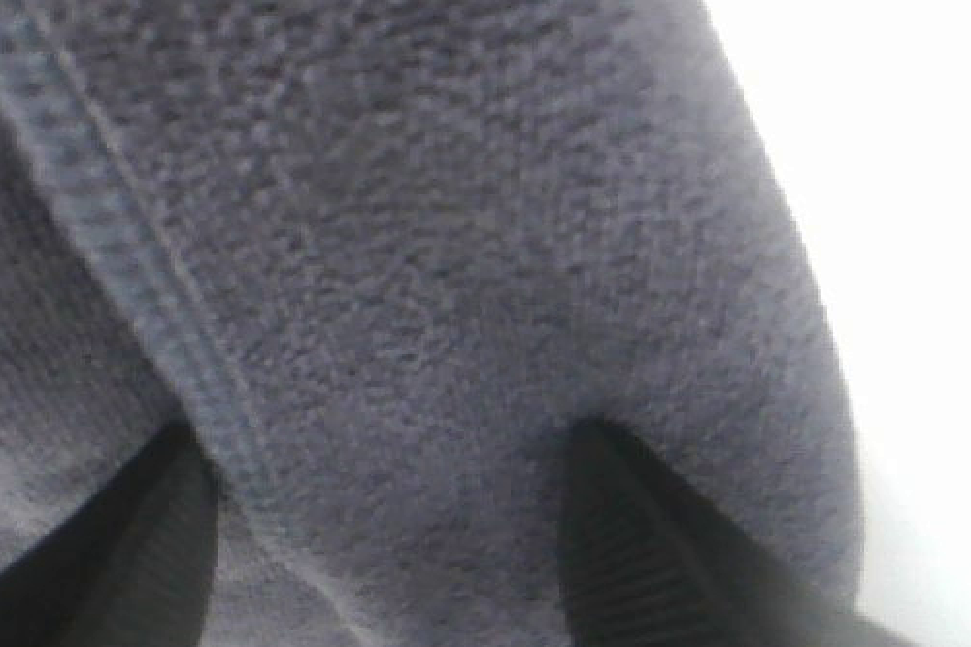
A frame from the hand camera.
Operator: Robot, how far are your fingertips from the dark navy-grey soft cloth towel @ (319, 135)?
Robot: approx. 5.3 cm
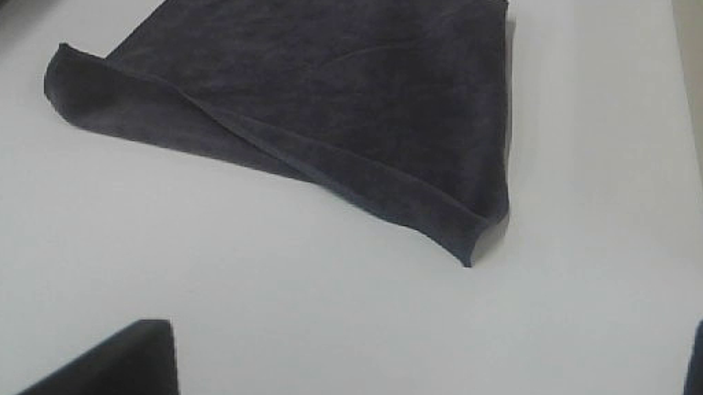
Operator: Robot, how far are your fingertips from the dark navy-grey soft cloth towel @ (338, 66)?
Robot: approx. 42.7 cm
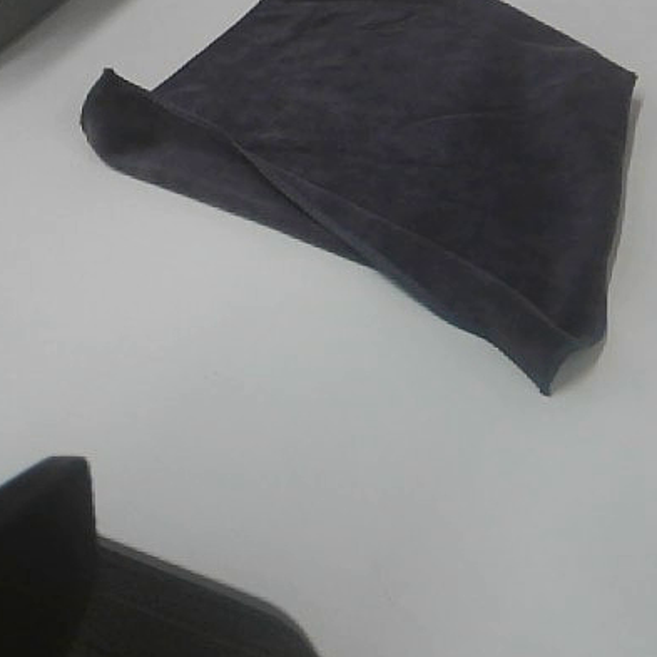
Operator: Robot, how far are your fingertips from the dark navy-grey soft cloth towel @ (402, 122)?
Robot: approx. 43.6 cm
